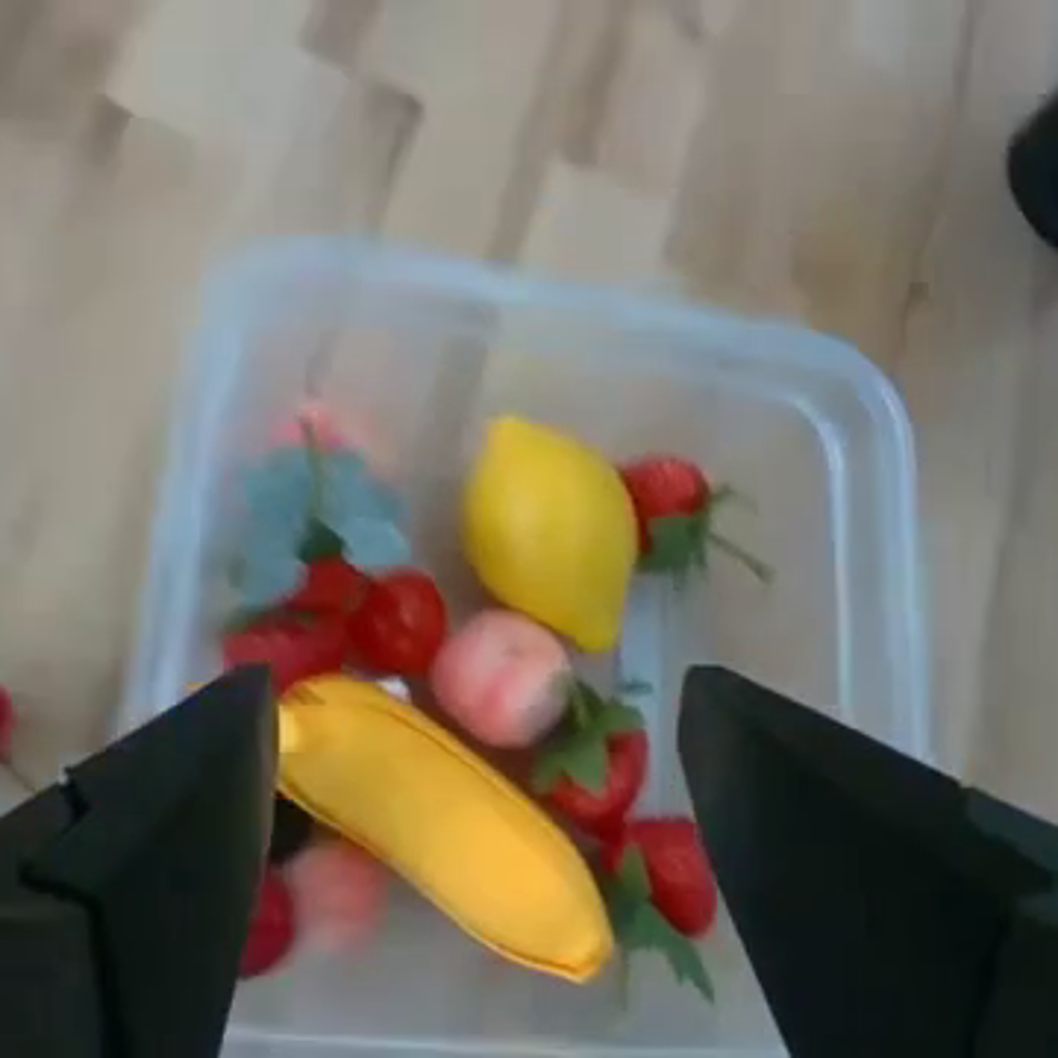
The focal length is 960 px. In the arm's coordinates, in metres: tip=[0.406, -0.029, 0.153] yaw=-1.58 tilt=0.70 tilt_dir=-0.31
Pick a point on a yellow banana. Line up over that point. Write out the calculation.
Yellow banana: pixel (433, 824)
Spot straight below the gripper: (326, 778)
Error right in the image ≈ 0.026 m
Error up in the image ≈ -0.010 m
Image right, in the arm's axes = (cos(yaw), sin(yaw)) = (cos(-1.58), sin(-1.58)) = (-0.009, -1.000)
Image up, in the arm's axes = (-sin(yaw), cos(yaw)) = (1.000, -0.009)
Move = error right × image right + error up × image up = 0.026 × (-0.009, -1.000) + (-0.010) × (1.000, -0.009) = (-0.010, -0.026) m
New position = tip + move = (0.406, -0.029) + (-0.010, -0.026) = (0.396, -0.055) m
Length of the move = √((-0.010)² + (-0.026)²) = 0.028 m
Lined up to begin with (within 0.02 m)? 0.028 ≥ 0.02, so no
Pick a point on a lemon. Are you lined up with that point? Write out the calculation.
Lemon: pixel (551, 530)
Spot straight below the gripper: (326, 778)
Error right in the image ≈ 0.054 m
Error up in the image ≈ 0.060 m
Image right, in the arm's axes = (cos(yaw), sin(yaw)) = (cos(-1.58), sin(-1.58)) = (-0.009, -1.000)
Image up, in the arm's axes = (-sin(yaw), cos(yaw)) = (1.000, -0.009)
Move = error right × image right + error up × image up = 0.054 × (-0.009, -1.000) + 0.060 × (1.000, -0.009) = (0.060, -0.055) m
New position = tip + move = (0.406, -0.029) + (0.060, -0.055) = (0.466, -0.084) m
Length of the move = √(0.060² + (-0.055)²) = 0.081 m
Lined up (within 0.02 m)? 0.081 ≥ 0.02, so no
